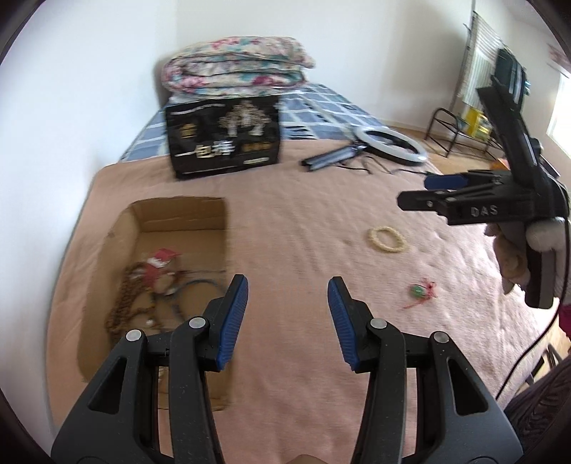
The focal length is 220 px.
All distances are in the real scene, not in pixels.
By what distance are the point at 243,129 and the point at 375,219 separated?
303 mm

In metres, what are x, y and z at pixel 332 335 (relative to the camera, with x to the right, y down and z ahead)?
(0.054, 0.128, 0.232)

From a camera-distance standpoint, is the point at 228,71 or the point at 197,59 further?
the point at 228,71

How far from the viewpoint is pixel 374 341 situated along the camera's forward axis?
69mm

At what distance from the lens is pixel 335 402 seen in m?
0.176

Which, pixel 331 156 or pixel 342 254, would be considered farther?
pixel 331 156

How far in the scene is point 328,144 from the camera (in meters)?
0.555

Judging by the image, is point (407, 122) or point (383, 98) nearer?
point (383, 98)

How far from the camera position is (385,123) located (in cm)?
172.5

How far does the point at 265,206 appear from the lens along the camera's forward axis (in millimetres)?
374

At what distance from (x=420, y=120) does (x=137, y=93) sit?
7.599ft

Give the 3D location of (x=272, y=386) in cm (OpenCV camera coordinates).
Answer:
(-1.5, 16.9, 18.7)

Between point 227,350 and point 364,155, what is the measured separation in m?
0.577

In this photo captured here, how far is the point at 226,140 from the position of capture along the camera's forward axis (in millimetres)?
394

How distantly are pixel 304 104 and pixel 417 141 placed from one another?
1303 millimetres

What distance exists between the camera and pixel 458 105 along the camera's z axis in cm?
130.6

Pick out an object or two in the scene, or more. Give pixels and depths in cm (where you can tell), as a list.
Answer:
- box [178, 218]: 30.3 cm
- dark bangle [192, 291]
- red watch [162, 259]: 21.5 cm

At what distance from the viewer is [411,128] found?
180.2 centimetres
